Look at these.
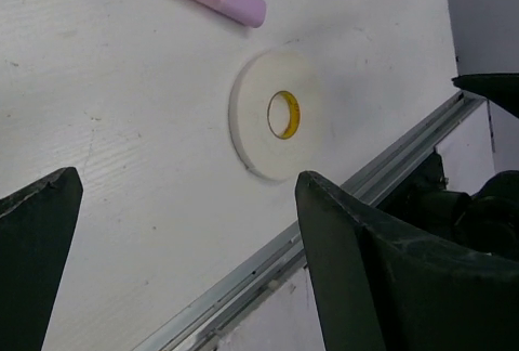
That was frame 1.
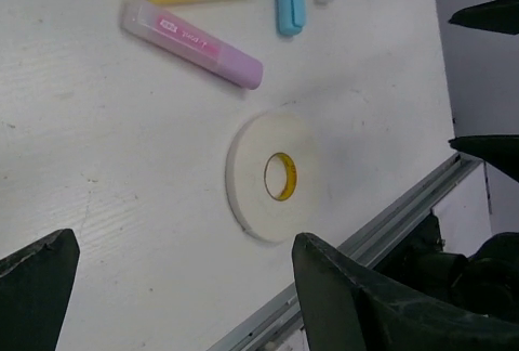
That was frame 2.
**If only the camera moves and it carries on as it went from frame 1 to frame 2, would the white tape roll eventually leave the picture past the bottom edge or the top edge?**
The bottom edge.

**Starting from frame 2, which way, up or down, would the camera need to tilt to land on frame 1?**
Down.

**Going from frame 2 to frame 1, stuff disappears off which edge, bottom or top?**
Top.

